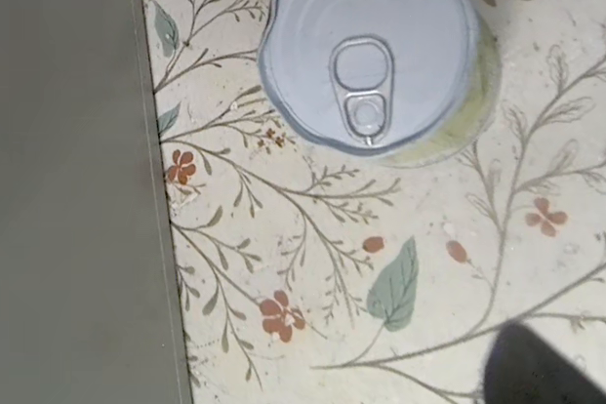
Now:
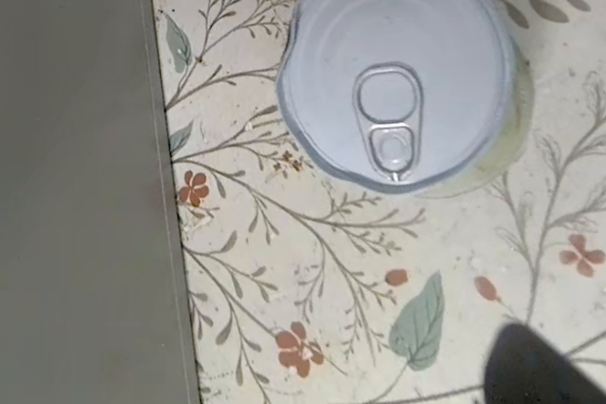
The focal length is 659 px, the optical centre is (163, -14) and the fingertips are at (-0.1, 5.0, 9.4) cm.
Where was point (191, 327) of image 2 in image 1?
[179, 299]
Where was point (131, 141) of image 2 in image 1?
[120, 125]
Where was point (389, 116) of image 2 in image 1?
[363, 84]
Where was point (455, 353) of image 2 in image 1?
[428, 314]
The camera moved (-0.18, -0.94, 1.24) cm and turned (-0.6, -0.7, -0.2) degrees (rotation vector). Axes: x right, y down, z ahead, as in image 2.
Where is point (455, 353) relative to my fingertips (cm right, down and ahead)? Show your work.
Same point in image 1: (428, 314)
Lens distortion: small
With the camera's turn undone = (428, 314) rotated by (0.6, 0.7, 0.2) degrees = (435, 308)
Parallax in y = 308 − 353 = -45 px
Pixels from centre = 308 − (-14) = 322 px
Depth = (focal length × move down − pixels from centre × move ahead) ÷ parallax = (659 × (-0.94) − 322 × 1.24) ÷ (-45) = (-619.46 − 399.28) ÷ (-45) = -1018.74 ÷ (-45) = 22.6 cm
Right of the camera ≈ 10.1 cm
Down from the camera ≈ 11.8 cm
From the fingertips = (right, down, depth) − fingertips = (10.1, 11.8, 22.6) − (-0.1, 5.0, 9.4) = (10.2, 6.8, 13.2) cm
Would the fingertips close on that exact spot? no
